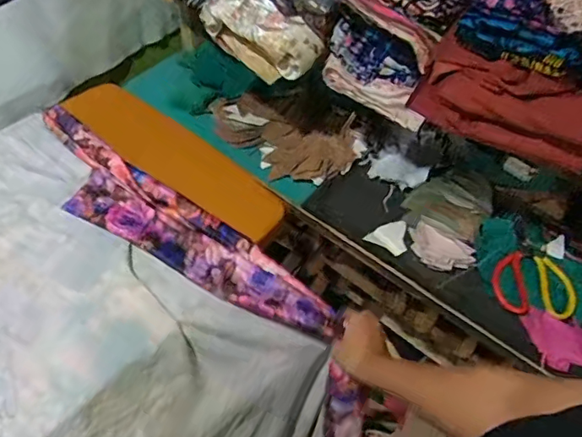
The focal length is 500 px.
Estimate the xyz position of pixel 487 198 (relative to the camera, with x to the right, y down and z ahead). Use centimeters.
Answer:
(35.3, -3.9, 91.4)

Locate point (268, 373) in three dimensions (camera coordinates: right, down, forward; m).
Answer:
(-0.033, 0.212, 0.719)

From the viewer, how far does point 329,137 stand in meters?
1.006

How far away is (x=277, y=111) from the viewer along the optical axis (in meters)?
1.036

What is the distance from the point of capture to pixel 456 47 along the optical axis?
624mm

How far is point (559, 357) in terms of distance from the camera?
0.769 meters

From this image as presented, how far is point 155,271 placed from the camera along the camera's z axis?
692 mm

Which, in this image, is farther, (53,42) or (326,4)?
(53,42)

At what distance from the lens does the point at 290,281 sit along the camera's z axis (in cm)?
72.5

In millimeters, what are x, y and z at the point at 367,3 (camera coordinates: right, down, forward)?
(109, -305, 692)

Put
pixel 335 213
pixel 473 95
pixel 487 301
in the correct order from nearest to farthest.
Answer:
pixel 473 95, pixel 487 301, pixel 335 213

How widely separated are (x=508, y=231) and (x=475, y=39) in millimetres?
391

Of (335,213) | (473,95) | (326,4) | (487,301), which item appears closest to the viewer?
(473,95)

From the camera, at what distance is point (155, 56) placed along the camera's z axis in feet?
3.813

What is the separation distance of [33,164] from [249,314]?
43.6 centimetres

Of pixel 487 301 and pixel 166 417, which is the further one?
pixel 487 301

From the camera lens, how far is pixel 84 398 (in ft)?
1.989

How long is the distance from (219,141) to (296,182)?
7.04 inches

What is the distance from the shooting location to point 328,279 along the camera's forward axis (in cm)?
130.4

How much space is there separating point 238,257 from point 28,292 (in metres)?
0.282

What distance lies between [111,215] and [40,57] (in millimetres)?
494

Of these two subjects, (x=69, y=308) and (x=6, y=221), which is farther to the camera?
(x=6, y=221)

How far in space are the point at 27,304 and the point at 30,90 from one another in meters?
0.548
